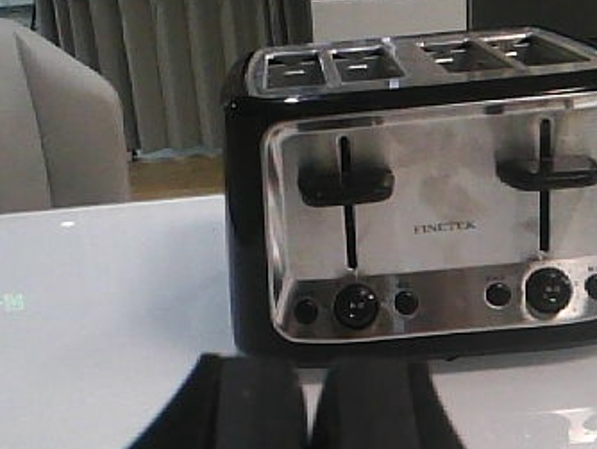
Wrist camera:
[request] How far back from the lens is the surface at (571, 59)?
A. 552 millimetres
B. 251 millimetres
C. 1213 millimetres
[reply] A
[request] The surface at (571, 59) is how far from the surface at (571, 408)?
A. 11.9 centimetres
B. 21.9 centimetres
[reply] B
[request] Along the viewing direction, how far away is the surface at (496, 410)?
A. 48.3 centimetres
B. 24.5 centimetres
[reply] A
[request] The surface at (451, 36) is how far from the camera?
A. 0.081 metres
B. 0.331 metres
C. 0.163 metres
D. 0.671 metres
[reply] D
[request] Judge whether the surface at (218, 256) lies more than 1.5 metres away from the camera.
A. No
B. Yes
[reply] A
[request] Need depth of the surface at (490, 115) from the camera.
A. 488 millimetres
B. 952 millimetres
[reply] A
